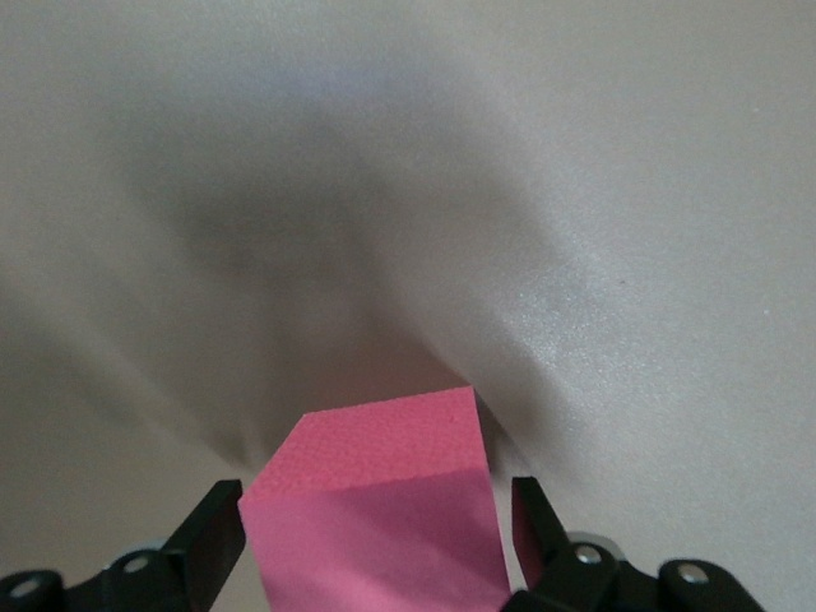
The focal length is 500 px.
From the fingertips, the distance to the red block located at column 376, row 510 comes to 5.6 cm.
